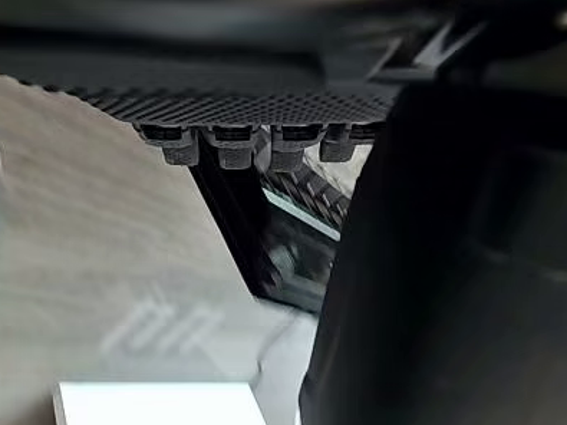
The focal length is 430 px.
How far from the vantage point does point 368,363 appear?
0.056 m

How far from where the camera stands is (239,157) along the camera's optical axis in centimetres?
13.6

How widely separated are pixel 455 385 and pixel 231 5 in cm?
4.8

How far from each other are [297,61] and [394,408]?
44 mm

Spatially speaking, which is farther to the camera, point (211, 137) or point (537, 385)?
point (211, 137)

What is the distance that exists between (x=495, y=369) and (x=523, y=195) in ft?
0.059

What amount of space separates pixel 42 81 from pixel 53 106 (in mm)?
758

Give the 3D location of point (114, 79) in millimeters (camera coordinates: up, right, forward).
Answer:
(19, -24, 60)

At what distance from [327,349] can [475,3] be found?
1.90 inches

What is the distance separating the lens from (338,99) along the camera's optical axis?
6.6 cm

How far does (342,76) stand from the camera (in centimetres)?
5.8

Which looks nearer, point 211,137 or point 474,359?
point 474,359

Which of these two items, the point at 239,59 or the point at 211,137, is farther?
the point at 211,137

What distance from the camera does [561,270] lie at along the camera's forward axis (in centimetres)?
4.3

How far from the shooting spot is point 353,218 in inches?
2.51

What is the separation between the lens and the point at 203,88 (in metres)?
0.063

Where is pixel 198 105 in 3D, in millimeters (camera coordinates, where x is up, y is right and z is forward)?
(18, -14, 72)

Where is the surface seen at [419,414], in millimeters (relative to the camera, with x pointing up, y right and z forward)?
(-23, 15, 50)

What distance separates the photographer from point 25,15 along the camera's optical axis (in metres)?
0.048

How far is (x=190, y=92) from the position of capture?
0.213 feet

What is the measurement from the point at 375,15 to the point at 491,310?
0.110 feet
